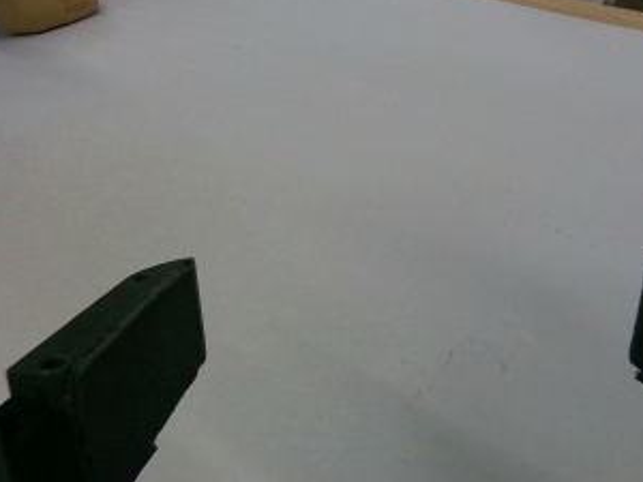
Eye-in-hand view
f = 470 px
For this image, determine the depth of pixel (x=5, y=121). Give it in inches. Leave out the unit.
11.3
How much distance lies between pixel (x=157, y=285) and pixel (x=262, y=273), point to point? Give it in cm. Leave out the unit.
11.0
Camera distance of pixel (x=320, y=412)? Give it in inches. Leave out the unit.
5.8
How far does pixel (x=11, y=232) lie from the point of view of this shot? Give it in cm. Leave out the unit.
22.1
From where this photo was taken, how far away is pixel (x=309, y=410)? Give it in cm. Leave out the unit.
14.9
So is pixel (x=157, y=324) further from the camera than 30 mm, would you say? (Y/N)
Y
